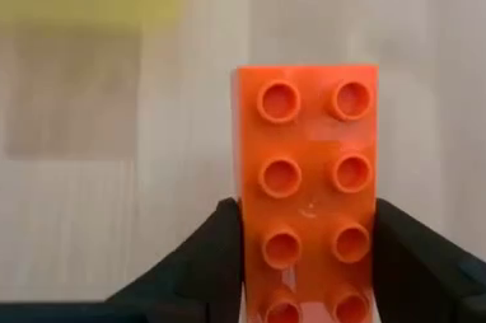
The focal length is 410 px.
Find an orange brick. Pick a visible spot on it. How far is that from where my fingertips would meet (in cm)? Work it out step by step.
Where the fingertips would meet: pixel (298, 217), depth ≈ 10.9 cm
Orange brick: pixel (303, 104), depth ≈ 8.8 cm
Ahead = object depth − fingertip depth = 8.8 − 10.9 = -2.1 cm
Right of the fingertips ≈ -0.1 cm
Down from the fingertips ≈ -2.8 cm
Total distance = √(ahead² + right² + down²) = √((-2.1)² + (-0.1)² + (-2.8)²) = 3.5 cm
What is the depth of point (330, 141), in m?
0.09
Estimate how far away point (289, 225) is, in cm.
9.0
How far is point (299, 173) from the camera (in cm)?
8.7
